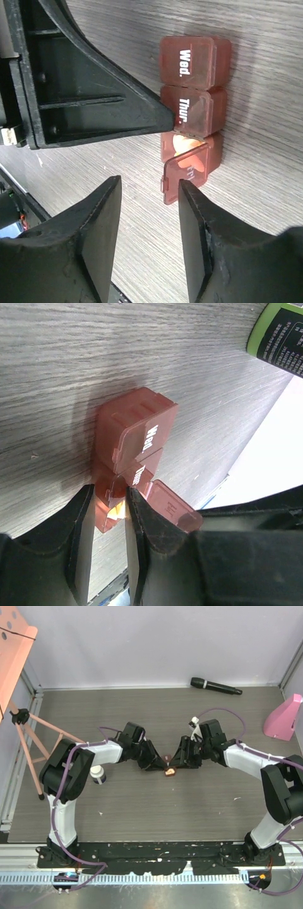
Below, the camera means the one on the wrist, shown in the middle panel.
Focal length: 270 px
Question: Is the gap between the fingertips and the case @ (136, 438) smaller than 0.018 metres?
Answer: no

